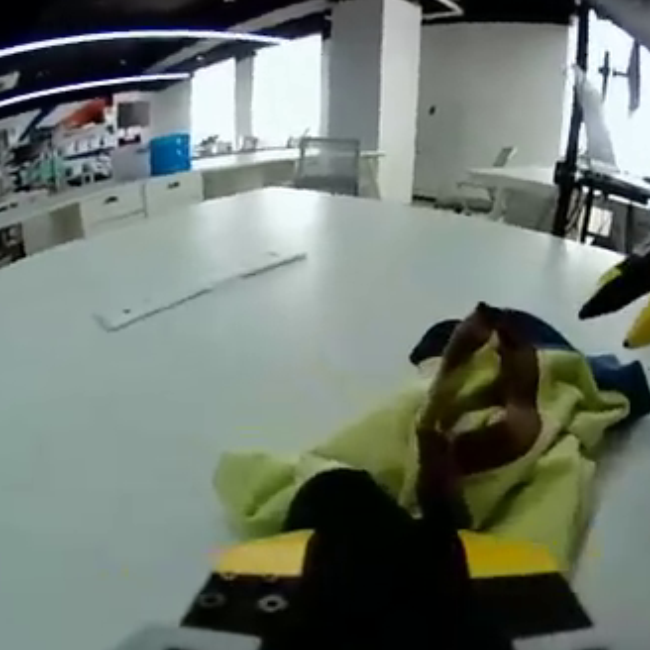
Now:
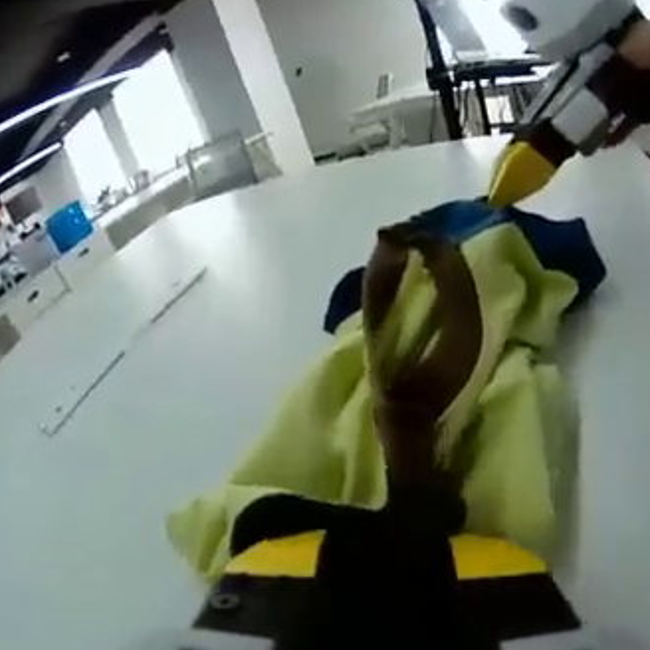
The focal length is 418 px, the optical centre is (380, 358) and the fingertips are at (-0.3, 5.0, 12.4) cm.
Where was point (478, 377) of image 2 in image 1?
[537, 449]
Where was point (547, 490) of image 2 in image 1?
[565, 552]
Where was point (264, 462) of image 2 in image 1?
[347, 446]
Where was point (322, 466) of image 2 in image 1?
[391, 469]
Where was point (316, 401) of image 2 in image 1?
[402, 418]
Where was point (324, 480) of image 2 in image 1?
[391, 479]
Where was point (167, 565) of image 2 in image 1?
[201, 503]
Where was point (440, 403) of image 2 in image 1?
[495, 460]
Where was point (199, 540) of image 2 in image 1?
[251, 486]
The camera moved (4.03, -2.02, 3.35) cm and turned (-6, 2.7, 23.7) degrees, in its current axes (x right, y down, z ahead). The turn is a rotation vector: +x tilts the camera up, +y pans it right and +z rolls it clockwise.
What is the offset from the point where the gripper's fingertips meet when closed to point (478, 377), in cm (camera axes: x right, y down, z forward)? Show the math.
In image 1: (537, 449)
Lens distortion: too large to triangulate
Depth by eye ~ 16.5 cm
Right of the camera = (x - centre x) * depth / focal length = (478 - 380) * 16.5 / 418 = 3.9 cm
Down from the camera = (y - centre y) * depth / focal length = (377 - 358) * 16.5 / 418 = 0.8 cm
From the fingertips = (right, down, depth) - fingertips = (3.9, 0.8, 16.5) - (-0.3, 5.0, 12.4) = (4.2, -4.2, 4.1) cm
Between the fingers? no
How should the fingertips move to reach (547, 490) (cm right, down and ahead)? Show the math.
In image 1: (565, 552)
Lens distortion: large, but it has little effect on this depth
With the camera's turn undone = (565, 552) rotated by (6, -2.7, -23.7) degrees = (587, 418)
Parallax in y = 418 - 490 = -72 px
Pixels from centre = 418 - 358 = 60 px
Depth = (focal length * move down - pixels from centre * move ahead) / parallax = (418 * (-2.02) - 60 * 3.35) / (-72) = (-844.36 - 201) / (-72) = -1045.36 / (-72) = 14.5 cm
Right of the camera ~ 6.3 cm
Down from the camera ~ 5.0 cm
From the fingertips = (right, down, depth) - fingertips = (6.3, 5.0, 14.5) - (-0.3, 5.0, 12.4) = (6.6, 0.0, 2.1) cm
Between the fingers? no
